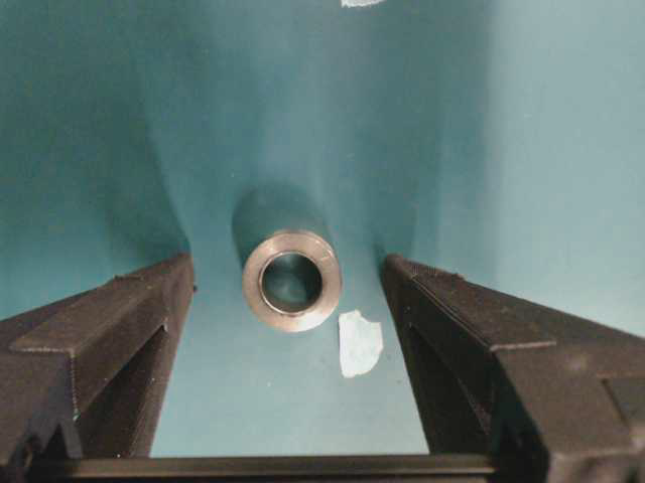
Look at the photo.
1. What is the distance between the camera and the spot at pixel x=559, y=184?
The depth of the spot at pixel x=559, y=184 is 0.160 m.
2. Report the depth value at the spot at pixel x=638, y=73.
Along the camera's viewing axis, the spot at pixel x=638, y=73 is 0.154 m out.
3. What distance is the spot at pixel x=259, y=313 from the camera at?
The photo places the spot at pixel x=259, y=313 at a depth of 0.156 m.
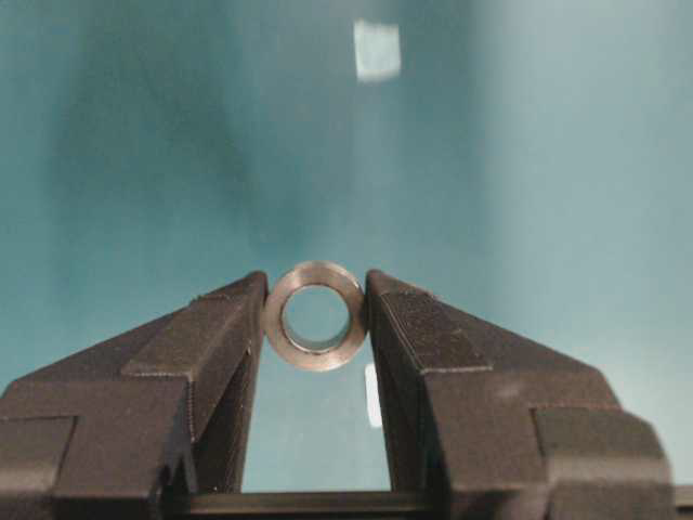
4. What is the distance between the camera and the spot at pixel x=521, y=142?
The depth of the spot at pixel x=521, y=142 is 0.184 m.
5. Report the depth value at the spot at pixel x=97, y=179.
Along the camera's viewing axis, the spot at pixel x=97, y=179 is 0.185 m out.
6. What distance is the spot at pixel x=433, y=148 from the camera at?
The photo places the spot at pixel x=433, y=148 at a depth of 0.184 m.
